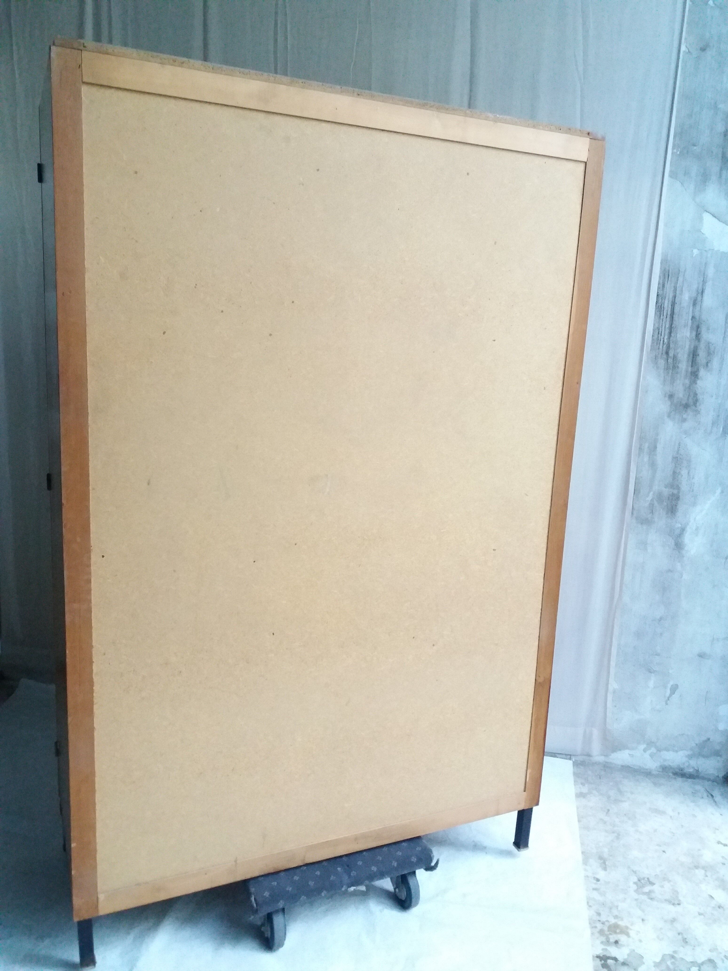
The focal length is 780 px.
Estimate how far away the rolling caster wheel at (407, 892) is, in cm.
196.2
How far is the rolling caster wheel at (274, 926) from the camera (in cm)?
181.4
